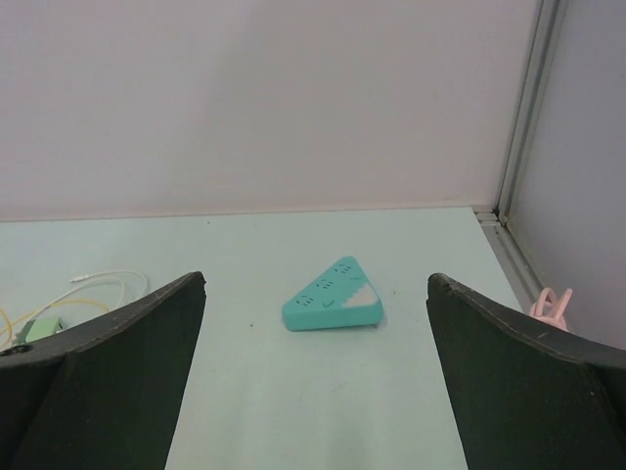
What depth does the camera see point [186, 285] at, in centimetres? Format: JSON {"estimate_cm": 13.0}
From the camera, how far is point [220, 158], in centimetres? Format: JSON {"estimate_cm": 73.0}
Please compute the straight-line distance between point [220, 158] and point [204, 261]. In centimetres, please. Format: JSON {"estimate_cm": 20.6}
